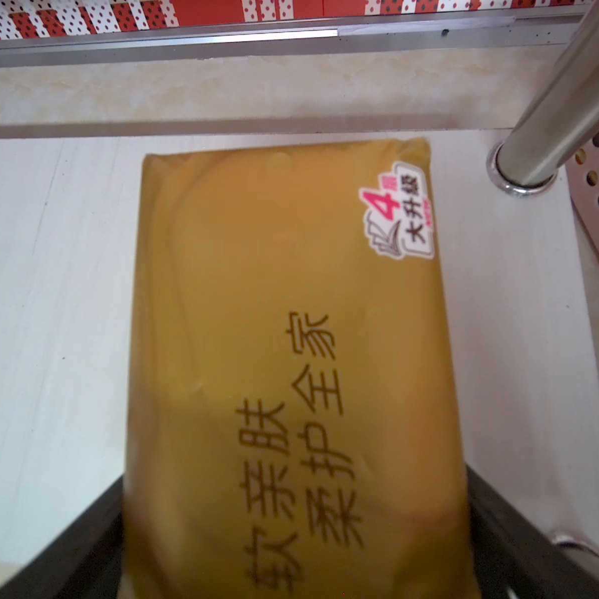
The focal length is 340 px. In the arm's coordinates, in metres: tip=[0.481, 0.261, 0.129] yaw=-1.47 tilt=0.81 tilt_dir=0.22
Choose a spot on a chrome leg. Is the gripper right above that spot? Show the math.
Chrome leg: at (577, 93)
Going straight down, the gripper lands at: (307, 466)
Offset right in the image ≈ 0.098 m
Offset up in the image ≈ 0.116 m
Image right, in the arm's axes = (cos(yaw), sin(yaw)) = (cos(-1.47), sin(-1.47)) = (0.101, -0.995)
Image up, in the arm's axes = (-sin(yaw), cos(yaw)) = (0.995, 0.101)
Move = offset right * image right + offset up * image up = 0.098 * (0.101, -0.995) + 0.116 * (0.995, 0.101) = (0.125, -0.086) m
Goal = tip + move = (0.481, 0.261) + (0.125, -0.086) = (0.606, 0.175) m
Distance to move = sqrt(0.125^2 + (-0.086)^2) = 0.152 m
Lined up (within 0.02 m)? 0.152 >= 0.02, so no
